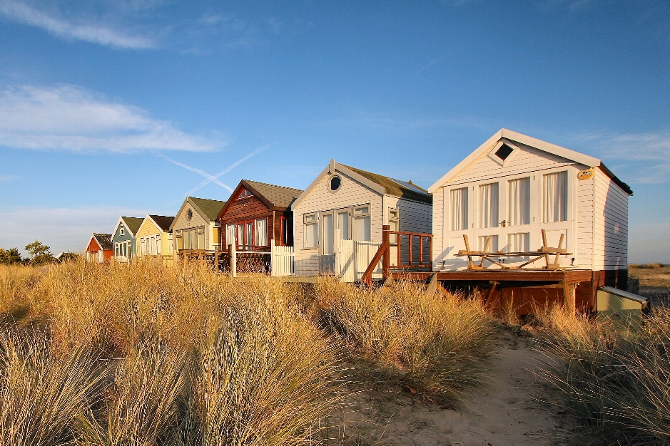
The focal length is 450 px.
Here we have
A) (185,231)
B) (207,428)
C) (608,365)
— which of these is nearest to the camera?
(207,428)

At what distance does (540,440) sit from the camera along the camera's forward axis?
4814mm

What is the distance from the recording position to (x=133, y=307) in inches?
278

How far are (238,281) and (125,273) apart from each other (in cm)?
288

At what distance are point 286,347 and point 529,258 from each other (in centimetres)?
848

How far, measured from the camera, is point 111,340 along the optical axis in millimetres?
6593

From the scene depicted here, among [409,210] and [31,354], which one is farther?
[409,210]

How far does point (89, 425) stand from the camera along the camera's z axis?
11.0ft

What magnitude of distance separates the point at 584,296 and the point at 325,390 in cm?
897

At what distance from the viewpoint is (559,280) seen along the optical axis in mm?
10046

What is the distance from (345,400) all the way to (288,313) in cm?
149

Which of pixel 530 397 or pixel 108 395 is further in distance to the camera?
pixel 530 397

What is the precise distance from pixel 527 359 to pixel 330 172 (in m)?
11.3

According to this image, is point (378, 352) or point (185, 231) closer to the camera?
point (378, 352)

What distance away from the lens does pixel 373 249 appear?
14.3m

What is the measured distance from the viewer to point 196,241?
27.0m

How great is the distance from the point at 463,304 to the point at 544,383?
294cm

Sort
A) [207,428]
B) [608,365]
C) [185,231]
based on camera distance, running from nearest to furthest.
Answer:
[207,428]
[608,365]
[185,231]

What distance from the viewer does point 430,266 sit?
14.0 m

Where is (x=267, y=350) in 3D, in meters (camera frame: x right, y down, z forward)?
(-0.67, 1.29, 4.49)

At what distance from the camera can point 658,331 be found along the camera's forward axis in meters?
5.67

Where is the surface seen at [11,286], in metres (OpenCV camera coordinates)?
(-8.07, 1.60, 11.18)

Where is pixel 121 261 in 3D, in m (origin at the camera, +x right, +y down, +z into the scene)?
(-5.97, 1.07, 12.55)
